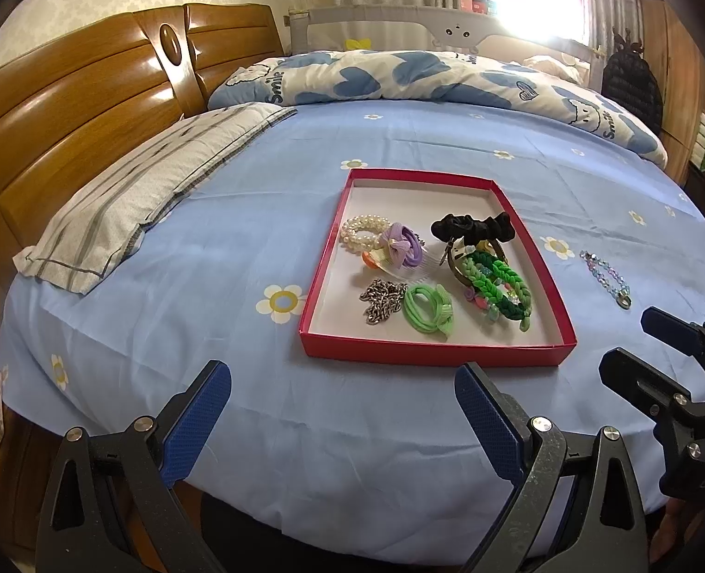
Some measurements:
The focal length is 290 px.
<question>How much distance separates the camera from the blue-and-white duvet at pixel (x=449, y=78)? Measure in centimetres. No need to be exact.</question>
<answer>About 73 cm</answer>
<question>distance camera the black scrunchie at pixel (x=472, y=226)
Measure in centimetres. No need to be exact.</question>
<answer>About 24 cm</answer>
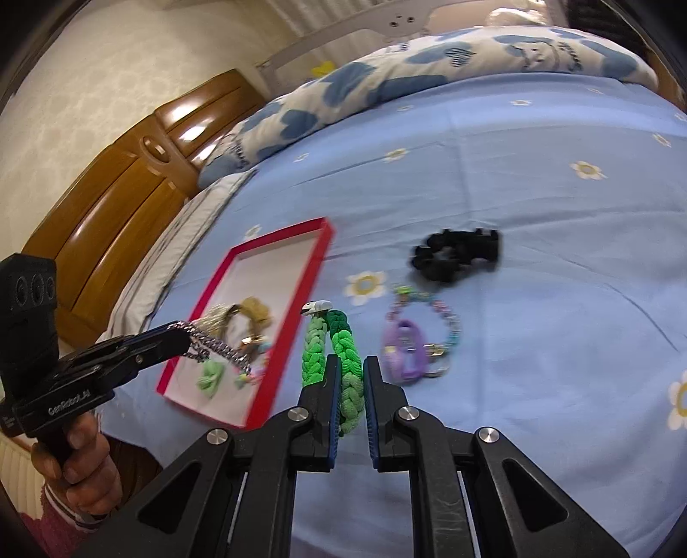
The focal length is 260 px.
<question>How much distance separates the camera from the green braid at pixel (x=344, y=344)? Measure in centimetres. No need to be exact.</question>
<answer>About 14 cm</answer>
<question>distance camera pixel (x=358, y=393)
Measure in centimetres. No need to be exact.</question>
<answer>About 12 cm</answer>
